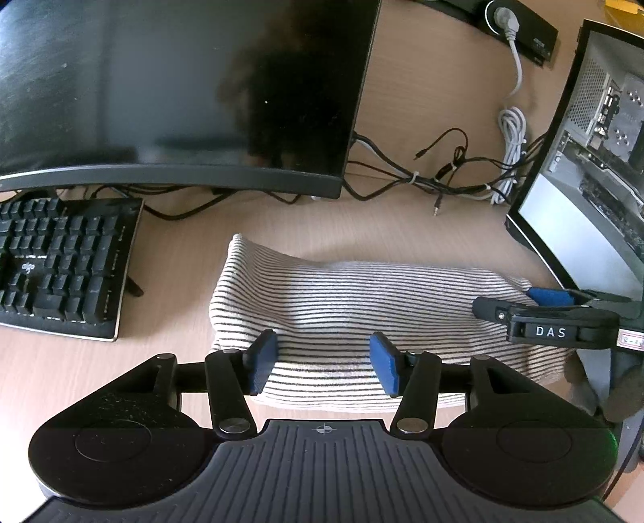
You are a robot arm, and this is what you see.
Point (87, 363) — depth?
174 mm
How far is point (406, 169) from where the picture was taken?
401 mm
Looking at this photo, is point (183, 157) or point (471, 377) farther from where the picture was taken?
point (183, 157)
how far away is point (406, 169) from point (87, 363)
434 mm
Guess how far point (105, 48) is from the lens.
134 mm
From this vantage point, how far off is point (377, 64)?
333 mm
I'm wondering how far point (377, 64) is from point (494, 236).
317 mm
